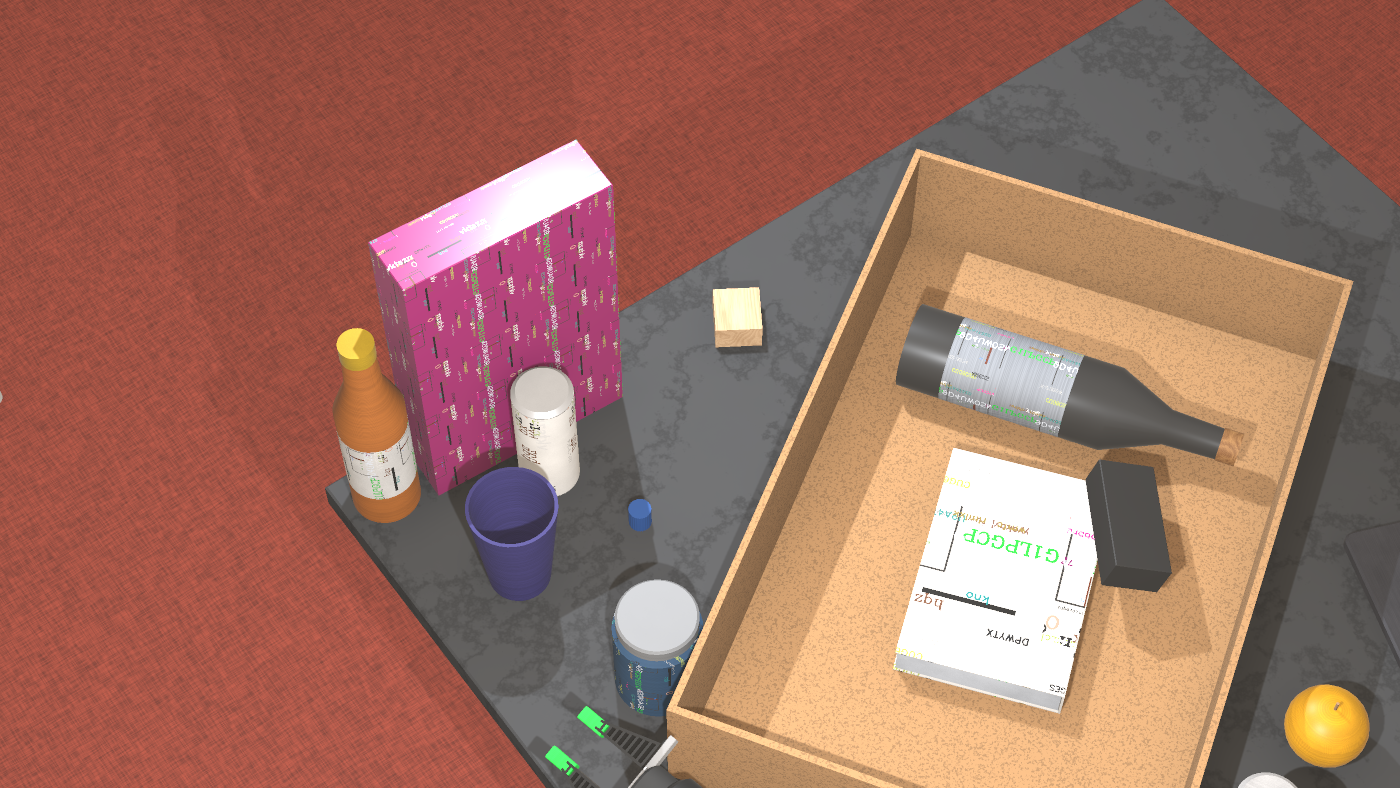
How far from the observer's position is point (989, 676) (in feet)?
6.443

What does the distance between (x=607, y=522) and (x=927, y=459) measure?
0.288 meters

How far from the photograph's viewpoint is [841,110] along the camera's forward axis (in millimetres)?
3545

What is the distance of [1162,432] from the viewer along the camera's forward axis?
2074 mm

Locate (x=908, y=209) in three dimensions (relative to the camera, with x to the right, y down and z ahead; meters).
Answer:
(0.190, -0.169, 2.188)

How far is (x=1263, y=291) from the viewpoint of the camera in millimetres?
2125

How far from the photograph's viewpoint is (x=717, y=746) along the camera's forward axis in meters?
1.870

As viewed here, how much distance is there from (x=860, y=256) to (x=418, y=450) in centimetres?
46.2

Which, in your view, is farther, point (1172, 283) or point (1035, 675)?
point (1172, 283)

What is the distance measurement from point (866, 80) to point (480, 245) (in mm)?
1797

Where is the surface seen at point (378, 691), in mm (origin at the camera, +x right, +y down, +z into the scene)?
(-405, 375, 3020)

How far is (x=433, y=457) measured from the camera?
6.710 feet

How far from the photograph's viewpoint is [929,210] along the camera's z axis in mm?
2213

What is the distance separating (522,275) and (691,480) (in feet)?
0.942

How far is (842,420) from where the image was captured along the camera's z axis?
7.014ft

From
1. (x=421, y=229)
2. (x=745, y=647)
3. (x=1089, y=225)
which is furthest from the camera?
(x=1089, y=225)
